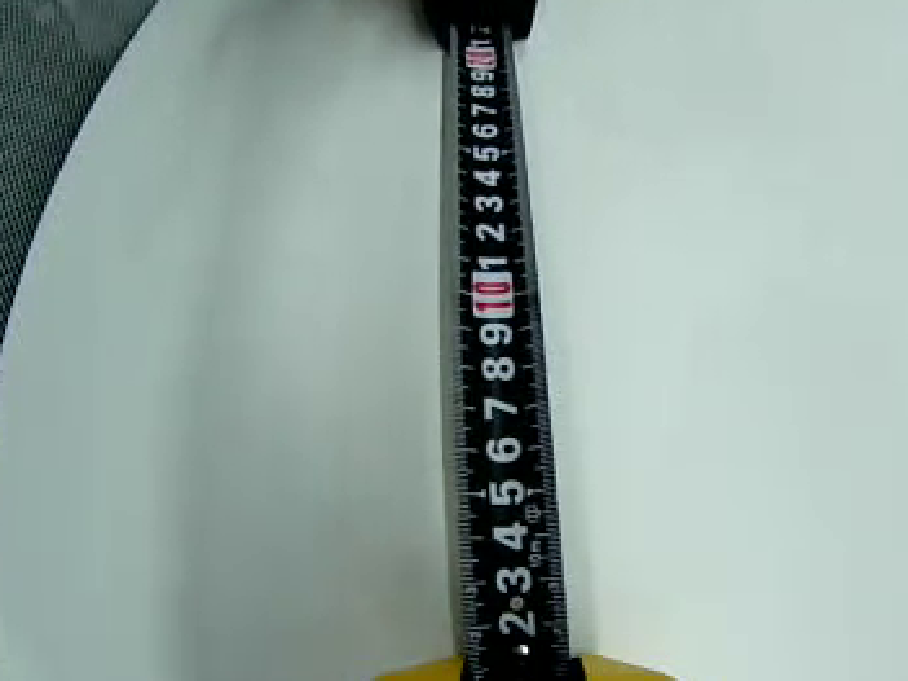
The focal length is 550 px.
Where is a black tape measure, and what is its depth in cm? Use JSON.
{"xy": [510, 568], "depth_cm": 11.9}
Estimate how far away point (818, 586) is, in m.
0.127
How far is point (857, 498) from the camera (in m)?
0.133
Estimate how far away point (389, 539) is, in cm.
13.2
